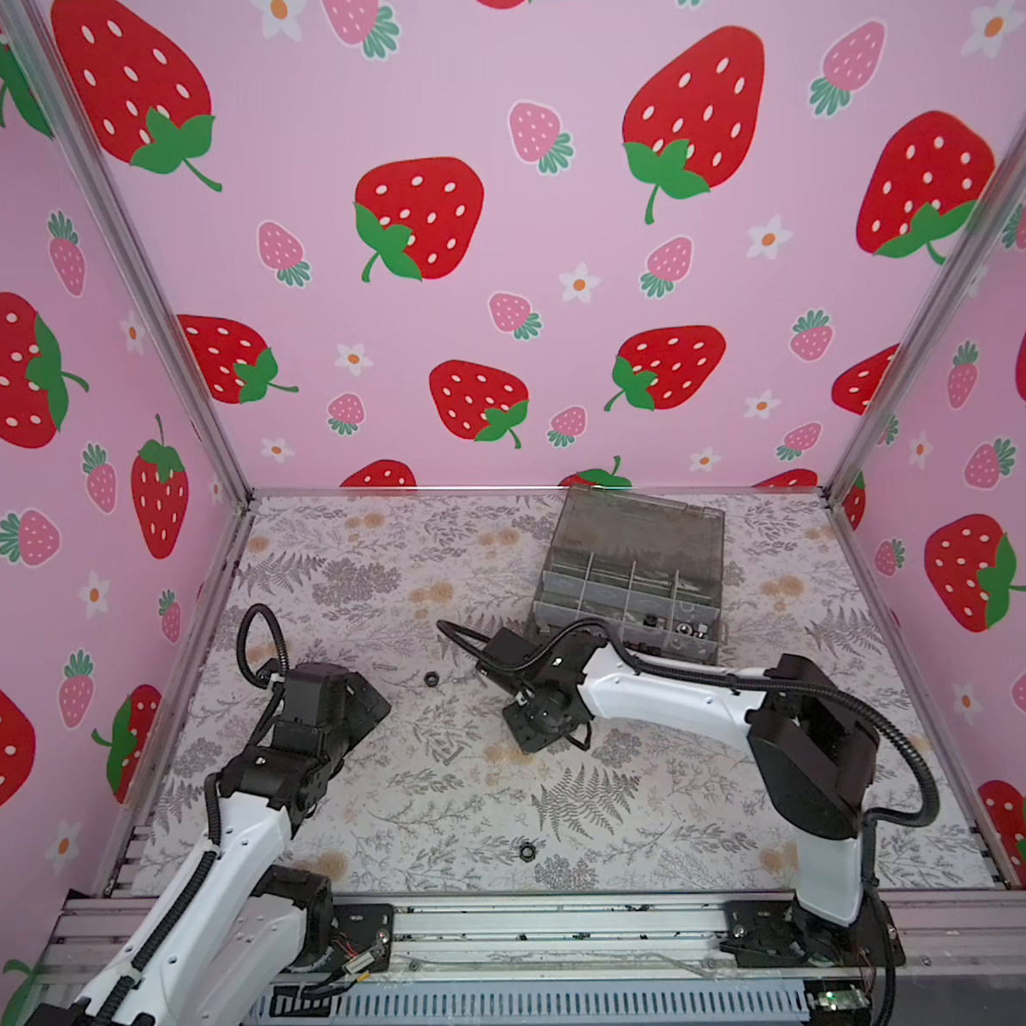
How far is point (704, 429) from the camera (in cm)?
116.9
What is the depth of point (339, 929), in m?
0.75
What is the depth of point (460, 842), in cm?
83.0
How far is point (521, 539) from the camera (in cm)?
116.8
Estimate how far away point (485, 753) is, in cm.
90.5
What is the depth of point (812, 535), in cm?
117.2
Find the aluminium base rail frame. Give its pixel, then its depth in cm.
(439, 940), 76.6 cm
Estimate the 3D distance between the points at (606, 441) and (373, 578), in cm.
50.4
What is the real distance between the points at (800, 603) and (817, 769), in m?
0.64
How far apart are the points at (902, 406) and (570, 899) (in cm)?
96.2
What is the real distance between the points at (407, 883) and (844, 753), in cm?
56.2
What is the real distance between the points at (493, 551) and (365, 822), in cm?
50.1
